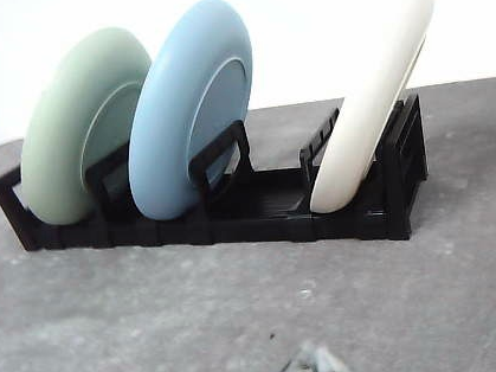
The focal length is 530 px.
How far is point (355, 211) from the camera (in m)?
0.429
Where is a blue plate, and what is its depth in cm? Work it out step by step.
Position in the image: (197, 87)
Opposite edges: (136, 203), (239, 17)
Size in the image = √((239 − 136)² + (203 − 17)²) = 213 px
True size ≈ 17.5 cm
Distance = focal length × true size ÷ size in the image = 530 × 17.5 ÷ 213 = 43.5 cm
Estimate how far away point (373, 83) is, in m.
0.337
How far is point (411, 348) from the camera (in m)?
0.315
